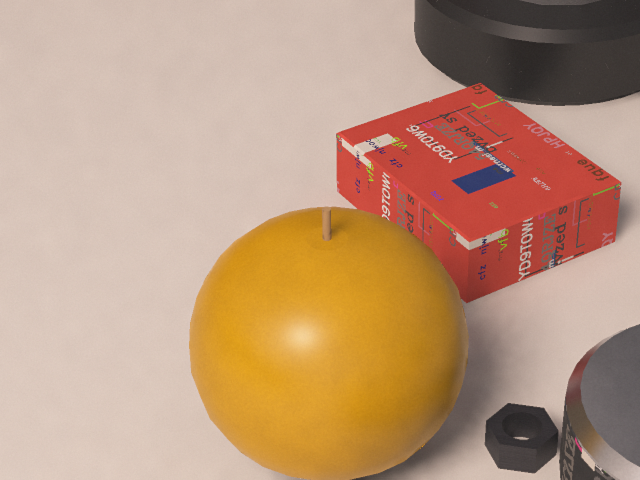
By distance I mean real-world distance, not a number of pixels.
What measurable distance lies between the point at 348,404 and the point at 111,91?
0.28m

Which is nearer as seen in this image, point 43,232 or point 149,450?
point 149,450

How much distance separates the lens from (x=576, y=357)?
548 mm

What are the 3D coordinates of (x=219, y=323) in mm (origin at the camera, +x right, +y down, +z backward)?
(-28, 24, -470)

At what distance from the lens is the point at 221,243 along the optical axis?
604mm

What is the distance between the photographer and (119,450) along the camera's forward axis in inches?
20.29

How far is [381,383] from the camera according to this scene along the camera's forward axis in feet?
1.50

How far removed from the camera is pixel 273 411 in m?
0.46

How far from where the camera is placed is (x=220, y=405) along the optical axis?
47.4cm

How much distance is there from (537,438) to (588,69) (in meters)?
0.21

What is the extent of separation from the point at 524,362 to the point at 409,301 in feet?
0.31

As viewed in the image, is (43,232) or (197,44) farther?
(197,44)

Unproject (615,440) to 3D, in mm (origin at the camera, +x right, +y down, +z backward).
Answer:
(82, 56, -464)

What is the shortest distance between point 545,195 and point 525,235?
17 millimetres

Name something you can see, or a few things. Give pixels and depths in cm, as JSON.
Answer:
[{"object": "nut", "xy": [521, 449], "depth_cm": 49.9}]

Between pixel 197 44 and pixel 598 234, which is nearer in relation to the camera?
pixel 598 234

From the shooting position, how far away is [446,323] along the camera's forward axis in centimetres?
47.3

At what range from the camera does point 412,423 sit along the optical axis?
470mm
